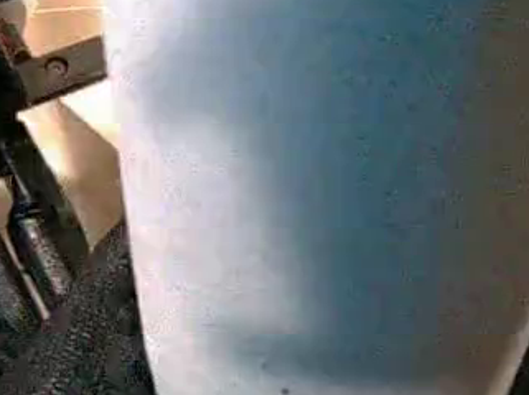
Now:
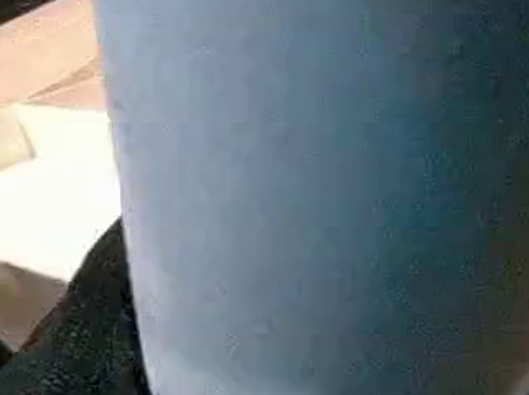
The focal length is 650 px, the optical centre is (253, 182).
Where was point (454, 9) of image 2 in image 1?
moved
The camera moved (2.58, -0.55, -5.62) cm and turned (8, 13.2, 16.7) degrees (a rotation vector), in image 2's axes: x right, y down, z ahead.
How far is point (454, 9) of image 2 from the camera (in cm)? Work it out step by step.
Match in image 1: it moved, so can't triangulate
Depth by eye ~ 3.7 cm
